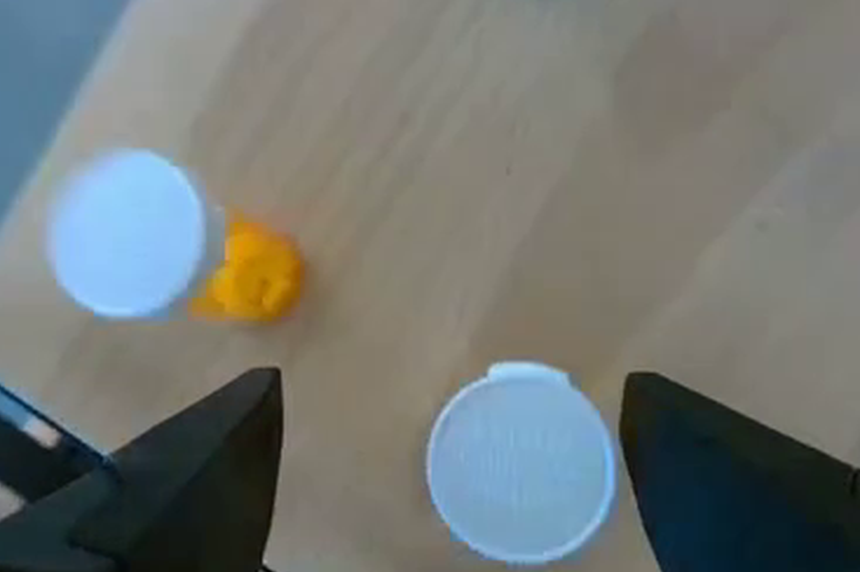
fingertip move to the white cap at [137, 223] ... 0.051 meters to the left, 0.022 meters up, 0.018 meters forward
